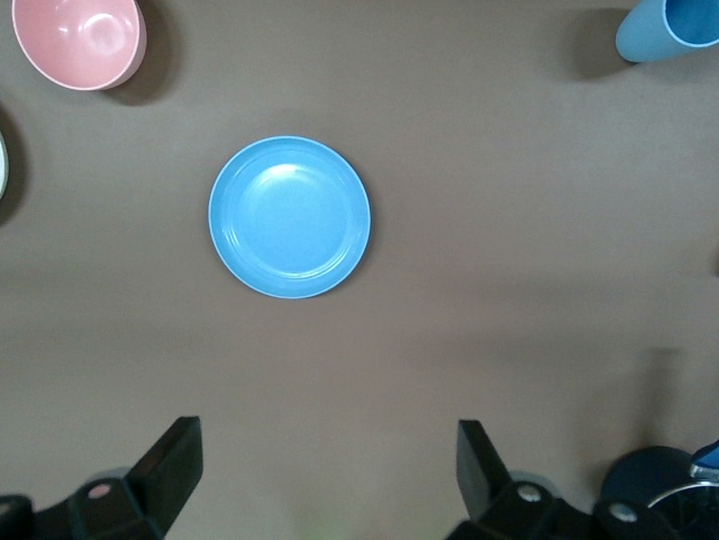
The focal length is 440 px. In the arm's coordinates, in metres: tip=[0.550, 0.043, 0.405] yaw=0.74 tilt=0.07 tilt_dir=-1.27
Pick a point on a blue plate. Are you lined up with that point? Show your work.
Blue plate: at (288, 201)
Where the gripper would land: (360, 262)
Gap right in the image: about -0.090 m
Gap up in the image: about 0.077 m
Image right, in the arm's axes = (cos(yaw), sin(yaw)) = (cos(0.74), sin(0.74)) = (0.738, 0.674)
Image up, in the arm's axes = (-sin(yaw), cos(yaw)) = (-0.674, 0.738)
Move = gap right * image right + gap up * image up = -0.090 * (0.738, 0.674) + 0.077 * (-0.674, 0.738) = (-0.118, -0.004) m
Target = tip + move = (0.550, 0.043) + (-0.118, -0.004) = (0.432, 0.039) m
Length of the move = sqrt((-0.118)^2 + (-0.004)^2) = 0.118 m
Lined up (within 0.02 m)? 0.118 >= 0.02, so no
